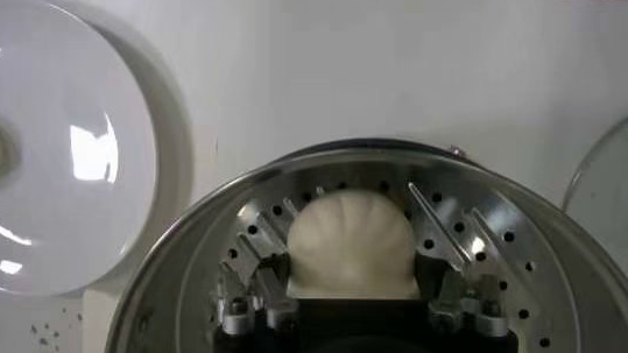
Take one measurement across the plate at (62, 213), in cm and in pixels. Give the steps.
Real span ≈ 31.3 cm
Edge pixels: (58, 7), (58, 294)
Apparent span = 294 − 7 = 287 px
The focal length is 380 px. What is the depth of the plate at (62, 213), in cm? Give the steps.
Distance from the camera = focal length × real span / apparent span = 380 × 31.3 / 287 = 41.4 cm
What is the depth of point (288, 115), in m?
0.403
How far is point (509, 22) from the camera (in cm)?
37.7
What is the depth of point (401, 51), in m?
0.387
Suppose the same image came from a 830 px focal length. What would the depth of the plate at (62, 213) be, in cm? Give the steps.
Distance from the camera = focal length × real span / apparent span = 830 × 31.3 / 287 = 90.5 cm
